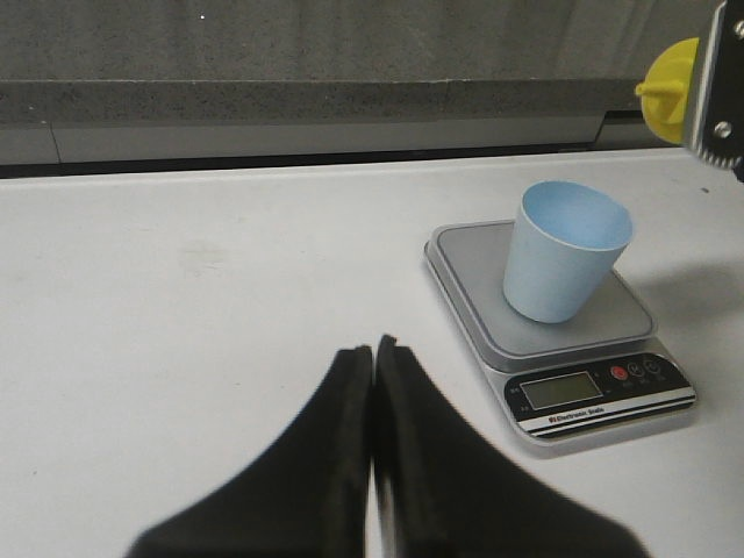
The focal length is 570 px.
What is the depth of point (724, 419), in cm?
41.4
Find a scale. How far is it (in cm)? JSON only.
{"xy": [593, 374], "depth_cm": 40.4}
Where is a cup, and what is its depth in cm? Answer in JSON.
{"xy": [572, 231], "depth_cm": 42.1}
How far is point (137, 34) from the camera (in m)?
0.575
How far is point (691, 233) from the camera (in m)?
0.591
